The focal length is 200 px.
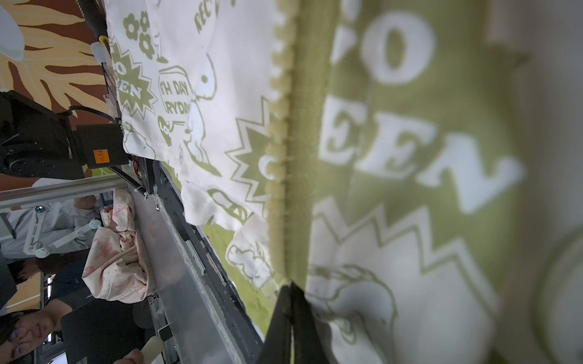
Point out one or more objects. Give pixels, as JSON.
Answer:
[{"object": "close jacket", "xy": [410, 158]}, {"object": "zipper strip", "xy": [284, 158]}]

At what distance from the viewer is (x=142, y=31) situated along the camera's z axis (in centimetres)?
13.7

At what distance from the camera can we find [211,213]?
12.5cm

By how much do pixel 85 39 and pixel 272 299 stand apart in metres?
0.67

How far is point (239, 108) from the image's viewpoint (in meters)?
0.07

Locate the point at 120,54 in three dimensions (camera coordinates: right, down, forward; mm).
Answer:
(-137, -96, 165)

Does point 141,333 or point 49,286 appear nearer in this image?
point 141,333

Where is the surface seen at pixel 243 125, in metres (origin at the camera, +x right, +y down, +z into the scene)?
(-0.017, -0.019, 0.076)

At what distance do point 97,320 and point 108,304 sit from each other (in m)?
0.05

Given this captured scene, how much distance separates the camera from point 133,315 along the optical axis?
2.891 feet

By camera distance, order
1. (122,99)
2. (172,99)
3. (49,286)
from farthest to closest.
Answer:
(49,286)
(122,99)
(172,99)

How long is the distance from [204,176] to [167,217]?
0.20 meters

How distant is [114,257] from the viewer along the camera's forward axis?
0.54 metres

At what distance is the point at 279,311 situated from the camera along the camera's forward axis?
0.08 metres

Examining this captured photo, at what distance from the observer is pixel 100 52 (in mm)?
480

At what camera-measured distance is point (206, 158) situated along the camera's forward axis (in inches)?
3.96

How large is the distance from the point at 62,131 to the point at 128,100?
20.5 centimetres

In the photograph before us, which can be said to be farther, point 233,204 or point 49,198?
point 49,198
